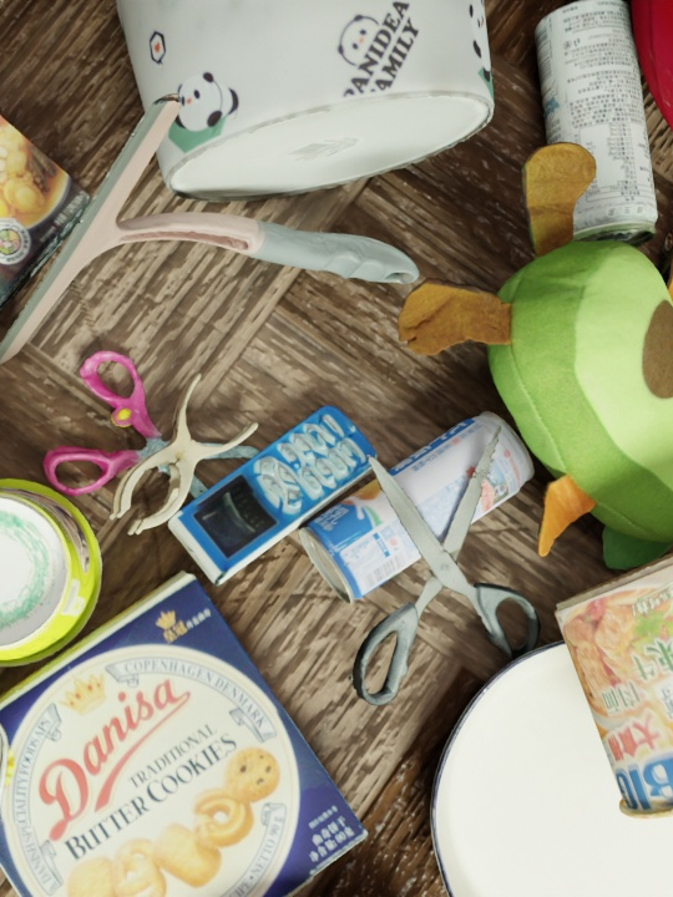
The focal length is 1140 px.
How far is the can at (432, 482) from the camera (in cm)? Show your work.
Opposite edges: (316, 570), (519, 437)
True size across the line of sight ≈ 14.3 cm
Size in pixels = √((519 - 316)² + (570 - 437)²) = 243 px
Distance from the camera = focal length × true size / size in pixels = 1140 × 14.3 / 243 = 67.1 cm
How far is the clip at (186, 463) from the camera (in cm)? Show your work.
Opposite edges: (110, 519), (257, 425)
True size across the line of sight ≈ 10.2 cm
Size in pixels = √((257 - 110)² + (519 - 425)²) = 174 px
Distance from the camera = focal length × true size / size in pixels = 1140 × 10.2 / 174 = 66.8 cm
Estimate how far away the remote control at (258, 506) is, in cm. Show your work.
Opposite edges: (190, 554), (358, 429)
True size across the line of sight ≈ 12.5 cm
Size in pixels = √((358 - 190)² + (554 - 429)²) = 209 px
Distance from the camera = focal length × true size / size in pixels = 1140 × 12.5 / 209 = 68.2 cm
